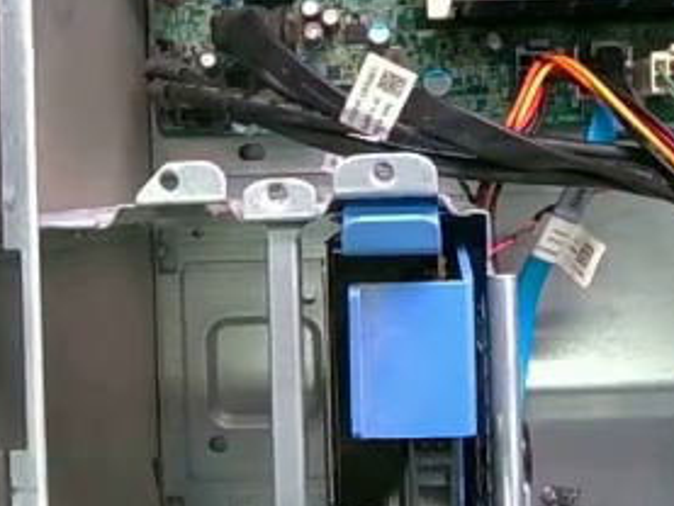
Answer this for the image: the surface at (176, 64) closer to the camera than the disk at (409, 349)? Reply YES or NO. NO.
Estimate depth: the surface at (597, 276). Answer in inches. Its depth is about 12.4 in.
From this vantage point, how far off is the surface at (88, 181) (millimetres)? 241 mm, roughly.
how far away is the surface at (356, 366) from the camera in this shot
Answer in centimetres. About 15.7 cm from the camera.
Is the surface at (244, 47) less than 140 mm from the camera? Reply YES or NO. NO.
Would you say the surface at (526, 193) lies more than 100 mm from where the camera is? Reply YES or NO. YES.
